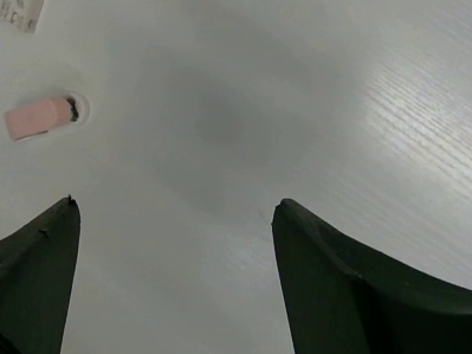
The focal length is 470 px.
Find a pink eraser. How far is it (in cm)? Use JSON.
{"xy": [43, 115], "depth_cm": 34.2}
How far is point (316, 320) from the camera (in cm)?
10.3
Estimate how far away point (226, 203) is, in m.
0.345
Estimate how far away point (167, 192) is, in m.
0.359
